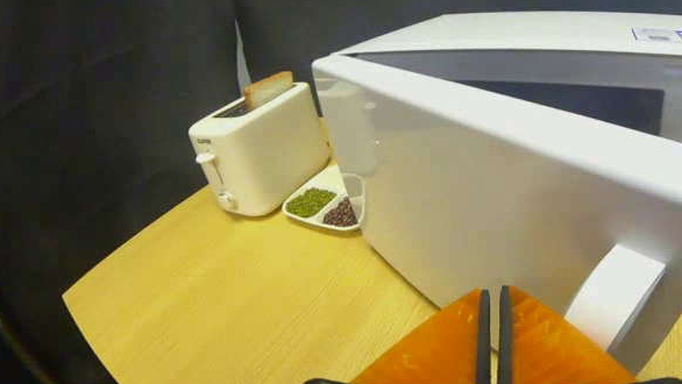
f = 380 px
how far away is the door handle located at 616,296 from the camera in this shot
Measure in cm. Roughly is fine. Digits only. 10
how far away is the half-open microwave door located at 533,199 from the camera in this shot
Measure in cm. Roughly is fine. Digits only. 14
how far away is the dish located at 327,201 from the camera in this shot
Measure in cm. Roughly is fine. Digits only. 55
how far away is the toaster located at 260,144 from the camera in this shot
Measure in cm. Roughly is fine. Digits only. 55
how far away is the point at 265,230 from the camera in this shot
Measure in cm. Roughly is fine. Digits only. 54
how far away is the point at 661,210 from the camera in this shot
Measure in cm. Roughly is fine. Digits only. 9
